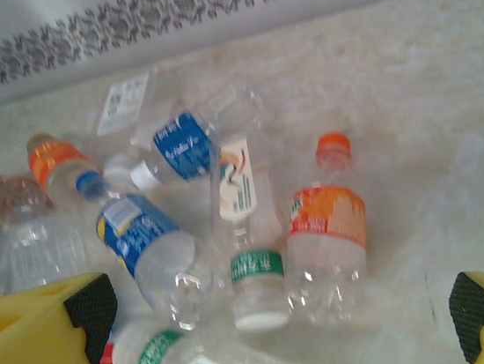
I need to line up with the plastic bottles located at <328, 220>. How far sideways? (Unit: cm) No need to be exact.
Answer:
Right by 3 cm.
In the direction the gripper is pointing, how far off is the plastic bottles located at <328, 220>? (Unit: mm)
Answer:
131 mm.
